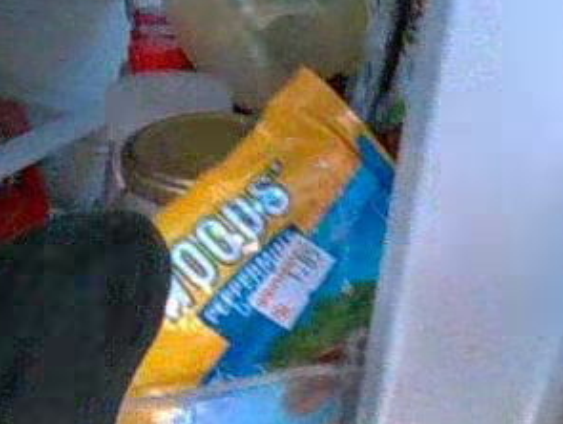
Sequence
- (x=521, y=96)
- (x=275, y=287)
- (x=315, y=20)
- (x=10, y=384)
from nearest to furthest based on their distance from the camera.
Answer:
1. (x=10, y=384)
2. (x=521, y=96)
3. (x=275, y=287)
4. (x=315, y=20)

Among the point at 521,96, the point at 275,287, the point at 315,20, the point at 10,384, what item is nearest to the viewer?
the point at 10,384

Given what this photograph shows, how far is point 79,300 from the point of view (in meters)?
0.077

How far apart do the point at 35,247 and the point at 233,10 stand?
205 millimetres

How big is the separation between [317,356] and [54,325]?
0.350 feet

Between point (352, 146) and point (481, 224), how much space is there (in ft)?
0.239

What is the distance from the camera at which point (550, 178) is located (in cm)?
10.3

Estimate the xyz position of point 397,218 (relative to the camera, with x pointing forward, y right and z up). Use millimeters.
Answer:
(122, 19, -1)

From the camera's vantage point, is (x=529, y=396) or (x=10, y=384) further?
(x=529, y=396)

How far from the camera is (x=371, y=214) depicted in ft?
0.575

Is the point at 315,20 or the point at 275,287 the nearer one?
the point at 275,287

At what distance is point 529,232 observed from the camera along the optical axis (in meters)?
0.107

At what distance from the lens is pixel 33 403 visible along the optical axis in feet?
0.225

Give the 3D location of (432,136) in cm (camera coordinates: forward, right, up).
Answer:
(10.6, 2.1, 1.0)

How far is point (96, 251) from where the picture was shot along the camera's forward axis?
84mm

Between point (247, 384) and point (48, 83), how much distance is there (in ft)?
2.509

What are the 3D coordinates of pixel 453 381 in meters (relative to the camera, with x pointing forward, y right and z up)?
(0.123, 0.028, -0.027)

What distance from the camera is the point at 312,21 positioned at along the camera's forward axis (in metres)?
0.263

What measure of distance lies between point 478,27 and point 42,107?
83.7 cm

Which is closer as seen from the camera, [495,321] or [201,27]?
[495,321]

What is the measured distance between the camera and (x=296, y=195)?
0.177 m

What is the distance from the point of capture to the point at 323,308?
173 mm
